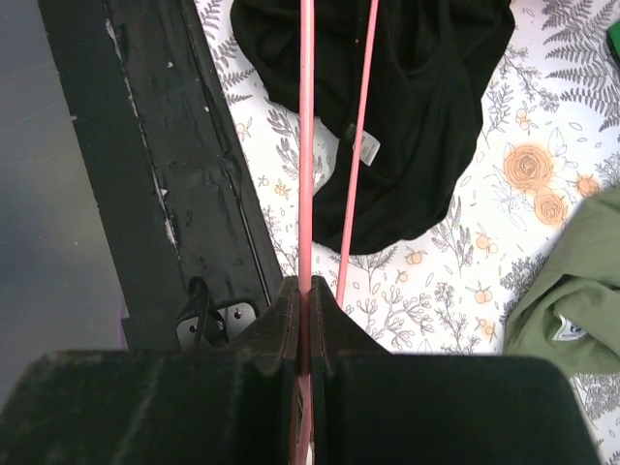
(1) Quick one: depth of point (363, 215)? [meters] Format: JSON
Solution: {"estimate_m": 0.301}
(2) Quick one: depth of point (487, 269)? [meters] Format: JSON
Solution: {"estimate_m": 0.330}
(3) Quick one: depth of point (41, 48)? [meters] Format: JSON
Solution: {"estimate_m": 0.331}
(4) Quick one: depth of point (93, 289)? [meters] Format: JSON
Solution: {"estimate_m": 0.327}
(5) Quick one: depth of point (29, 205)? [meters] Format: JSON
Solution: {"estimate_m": 0.328}
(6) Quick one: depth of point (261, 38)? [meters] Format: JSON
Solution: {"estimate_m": 0.296}
